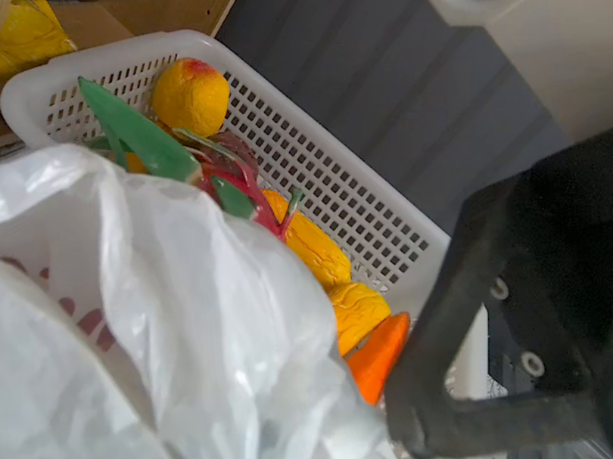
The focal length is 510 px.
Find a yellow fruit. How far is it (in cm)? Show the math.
Position in the image: (193, 91)
Endpoints: (155, 85), (227, 106)
Size in pixels = √((227 - 155)² + (106 - 85)²) = 75 px
True size ≈ 6.4 cm
Depth = focal length × true size / size in pixels = 510 × 6.4 / 75 = 43.5 cm
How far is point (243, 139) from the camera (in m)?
0.510
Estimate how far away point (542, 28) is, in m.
0.132
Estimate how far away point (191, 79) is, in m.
0.431
